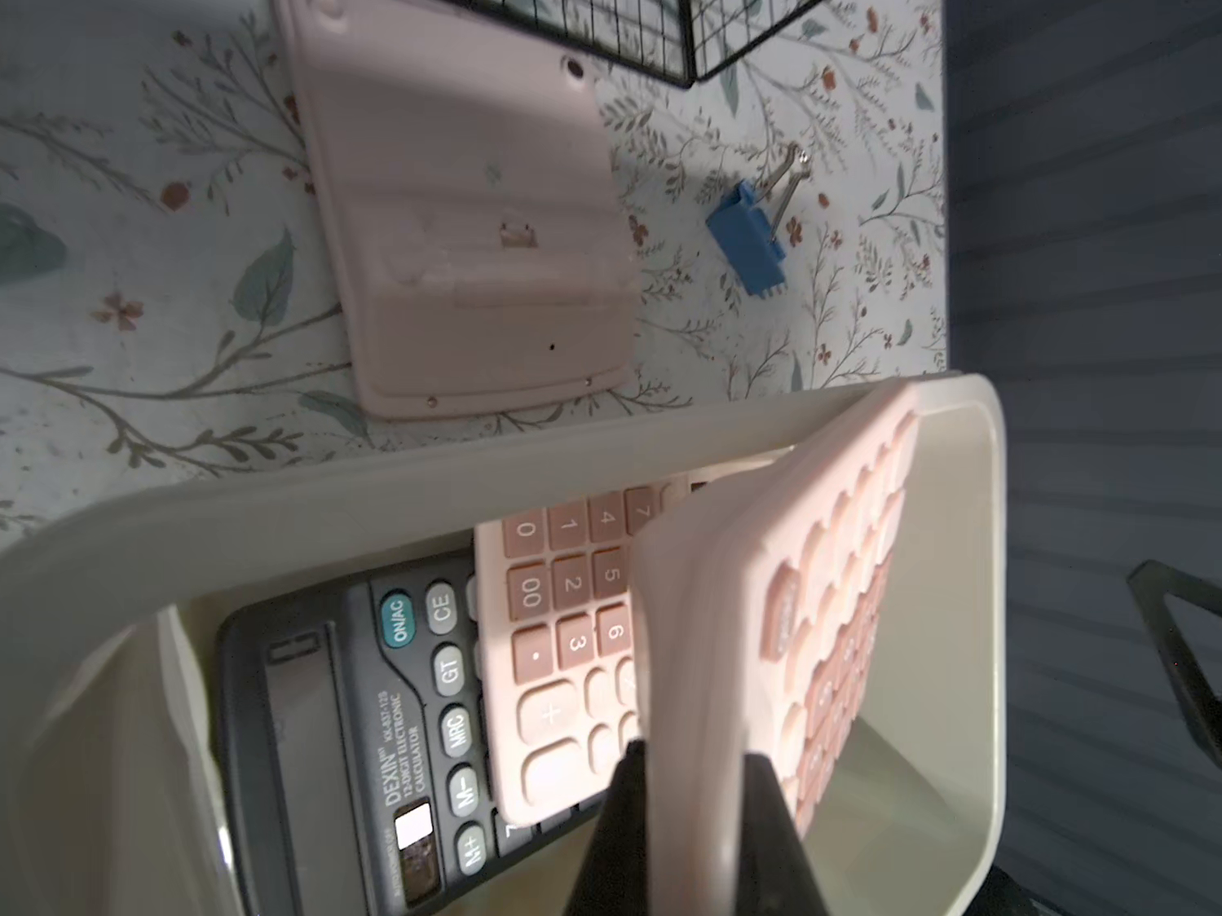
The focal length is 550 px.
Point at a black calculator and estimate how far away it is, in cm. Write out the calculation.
Position in the image: (368, 829)
Endpoints: (281, 596), (445, 904)
Apparent size = √((445 − 281)² + (904 − 596)²) = 349 px
Actual size ≈ 11.8 cm
Depth = focal length × actual size ÷ apparent size = 550 × 11.8 ÷ 349 = 18.6 cm
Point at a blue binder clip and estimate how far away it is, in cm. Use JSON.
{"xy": [743, 227], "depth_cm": 30.3}
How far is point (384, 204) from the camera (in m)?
0.184
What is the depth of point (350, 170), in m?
0.182
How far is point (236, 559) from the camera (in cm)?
7.3
